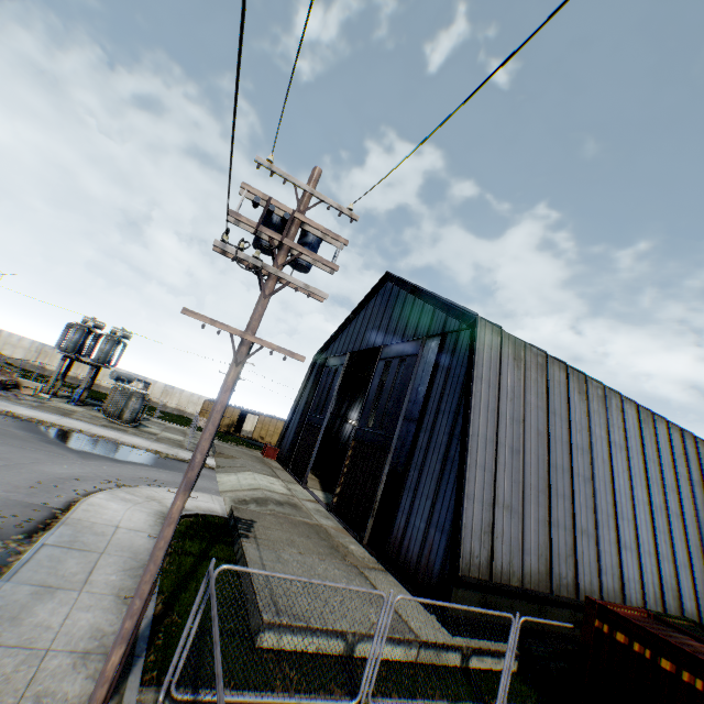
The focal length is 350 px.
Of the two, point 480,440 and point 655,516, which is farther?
point 655,516

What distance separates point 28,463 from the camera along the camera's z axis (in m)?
14.2

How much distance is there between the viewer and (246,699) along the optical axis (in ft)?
20.0

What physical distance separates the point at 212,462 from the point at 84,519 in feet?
50.2

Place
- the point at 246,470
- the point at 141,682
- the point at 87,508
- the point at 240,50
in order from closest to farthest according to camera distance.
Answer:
the point at 240,50 → the point at 141,682 → the point at 87,508 → the point at 246,470

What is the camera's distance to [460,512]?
12.3 m

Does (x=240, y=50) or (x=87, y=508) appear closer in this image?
(x=240, y=50)

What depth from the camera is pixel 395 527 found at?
49.3ft

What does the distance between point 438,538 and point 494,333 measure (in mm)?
8510

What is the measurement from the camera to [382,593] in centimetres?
725

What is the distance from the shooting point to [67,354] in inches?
1192

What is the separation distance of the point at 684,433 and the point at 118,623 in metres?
27.8

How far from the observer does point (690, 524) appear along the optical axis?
18.1 meters

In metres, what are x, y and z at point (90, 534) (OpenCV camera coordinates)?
(-7.49, 5.22, 10.09)

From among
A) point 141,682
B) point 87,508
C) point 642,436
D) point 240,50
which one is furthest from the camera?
point 642,436

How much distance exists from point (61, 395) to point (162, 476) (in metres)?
21.9

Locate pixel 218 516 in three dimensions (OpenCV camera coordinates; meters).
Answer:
(-5.76, 7.08, 15.16)

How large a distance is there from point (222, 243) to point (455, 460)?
11.2 metres

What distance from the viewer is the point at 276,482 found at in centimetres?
2372

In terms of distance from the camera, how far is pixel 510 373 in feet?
49.2

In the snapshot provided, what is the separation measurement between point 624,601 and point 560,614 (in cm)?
372

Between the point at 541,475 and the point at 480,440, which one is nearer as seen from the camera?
the point at 480,440

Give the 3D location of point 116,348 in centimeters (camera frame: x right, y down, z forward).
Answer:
(-2144, -35, 3198)
